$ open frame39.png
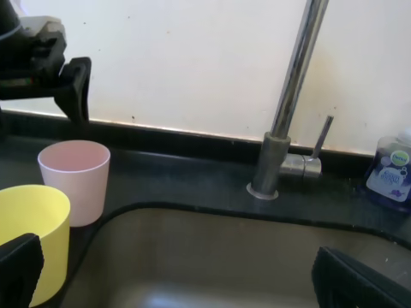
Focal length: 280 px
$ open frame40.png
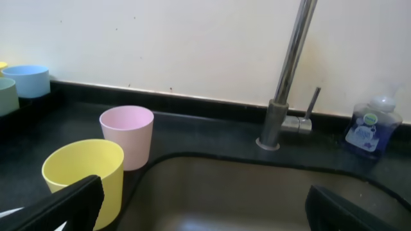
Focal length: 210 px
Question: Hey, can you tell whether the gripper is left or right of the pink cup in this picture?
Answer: right

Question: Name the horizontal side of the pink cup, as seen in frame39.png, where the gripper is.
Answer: right

